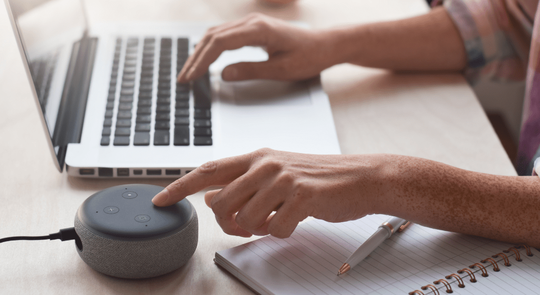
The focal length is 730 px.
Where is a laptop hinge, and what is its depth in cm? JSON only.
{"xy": [75, 95], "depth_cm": 97.0}
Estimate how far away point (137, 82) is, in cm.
101.5
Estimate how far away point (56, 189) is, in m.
0.855
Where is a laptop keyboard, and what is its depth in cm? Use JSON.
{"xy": [155, 97], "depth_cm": 98.3}
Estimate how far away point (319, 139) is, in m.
0.930
